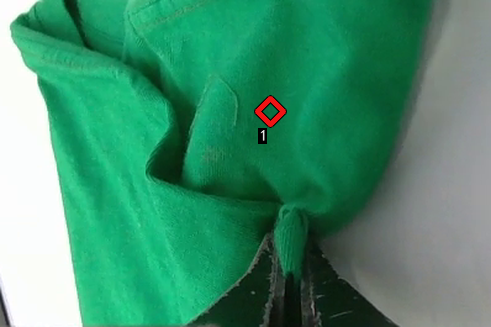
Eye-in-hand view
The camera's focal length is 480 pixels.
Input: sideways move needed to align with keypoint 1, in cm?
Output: Close to 0.6 centimeters left.
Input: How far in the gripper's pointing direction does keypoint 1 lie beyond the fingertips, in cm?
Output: Keypoint 1 is 2.6 centimeters ahead.
